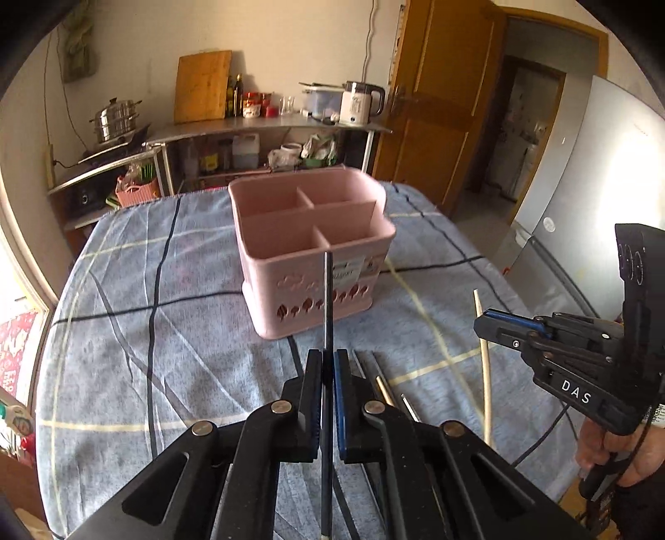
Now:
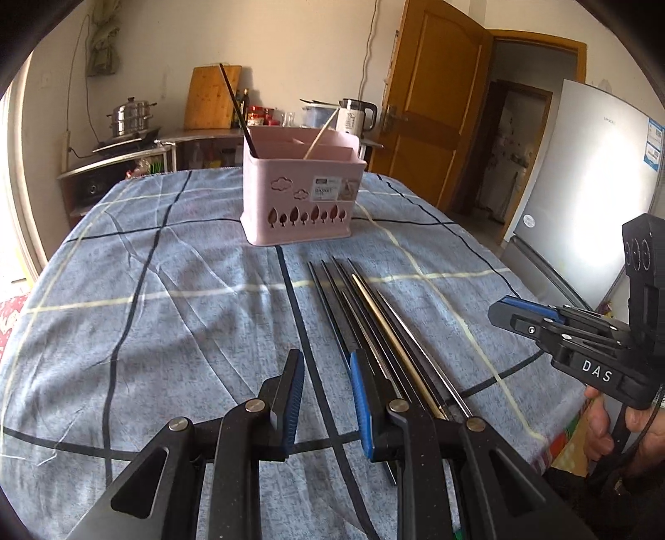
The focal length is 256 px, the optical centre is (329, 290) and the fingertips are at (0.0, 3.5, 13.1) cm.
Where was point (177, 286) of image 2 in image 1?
[191, 412]
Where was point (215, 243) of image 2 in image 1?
[219, 338]
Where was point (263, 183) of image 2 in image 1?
[267, 287]
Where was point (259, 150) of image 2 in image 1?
[259, 243]
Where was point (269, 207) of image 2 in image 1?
[277, 305]
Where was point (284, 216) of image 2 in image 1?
[295, 308]
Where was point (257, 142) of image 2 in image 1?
[254, 218]
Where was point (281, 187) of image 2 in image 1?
[290, 284]
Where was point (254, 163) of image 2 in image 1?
[254, 265]
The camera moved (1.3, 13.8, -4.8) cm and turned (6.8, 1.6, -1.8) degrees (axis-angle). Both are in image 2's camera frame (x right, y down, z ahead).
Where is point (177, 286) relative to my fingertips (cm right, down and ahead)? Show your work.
Same point in image 1: (191, 412)
Lens distortion: too large to triangulate
Depth ≈ 22.6 cm
Right of the camera ≈ -15.4 cm
Down from the camera ≈ -0.5 cm
Offset = (right, down, depth) - fingertips = (-15.4, -0.5, 22.6) - (0.0, 3.5, 13.1) = (-15.4, -4.0, 9.5) cm
Would closing now pinch that exact spot? no
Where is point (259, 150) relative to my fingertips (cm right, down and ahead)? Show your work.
Same point in image 1: (259, 243)
Lens distortion: too large to triangulate
Depth ≈ 26.6 cm
Right of the camera ≈ -8.4 cm
Down from the camera ≈ -16.8 cm
Offset = (right, down, depth) - fingertips = (-8.4, -16.8, 26.6) - (0.0, 3.5, 13.1) = (-8.4, -20.3, 13.5) cm
Would closing now pinch that exact spot? no
